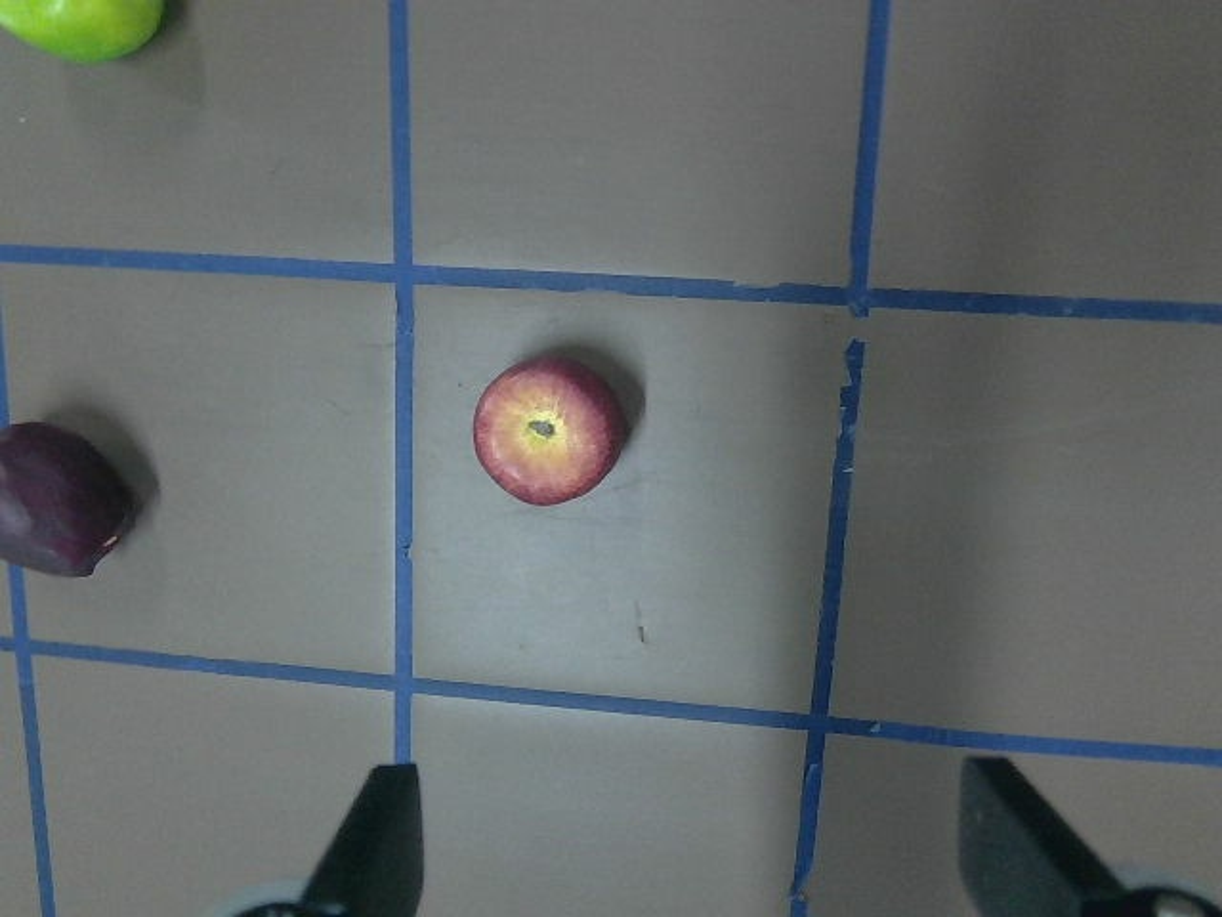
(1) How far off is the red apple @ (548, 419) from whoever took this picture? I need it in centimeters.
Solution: Its depth is about 36.8 centimeters.
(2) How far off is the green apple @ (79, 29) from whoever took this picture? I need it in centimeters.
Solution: Its depth is about 35.3 centimeters.
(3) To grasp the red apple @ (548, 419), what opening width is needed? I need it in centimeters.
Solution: About 6.5 centimeters.
